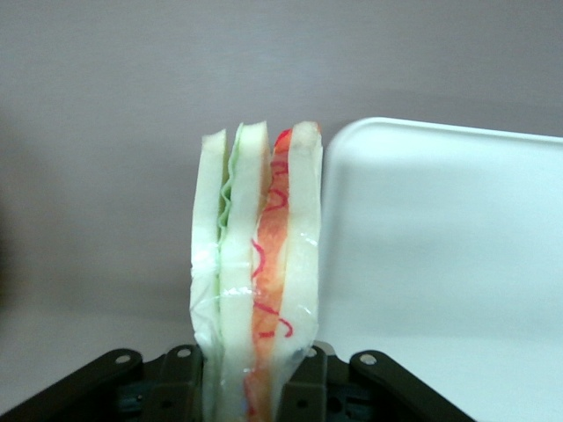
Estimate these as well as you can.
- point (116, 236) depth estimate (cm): 26.6
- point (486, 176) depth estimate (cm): 24.1
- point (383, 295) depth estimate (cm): 26.8
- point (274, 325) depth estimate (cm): 11.0
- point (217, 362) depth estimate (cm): 11.0
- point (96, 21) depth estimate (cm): 22.5
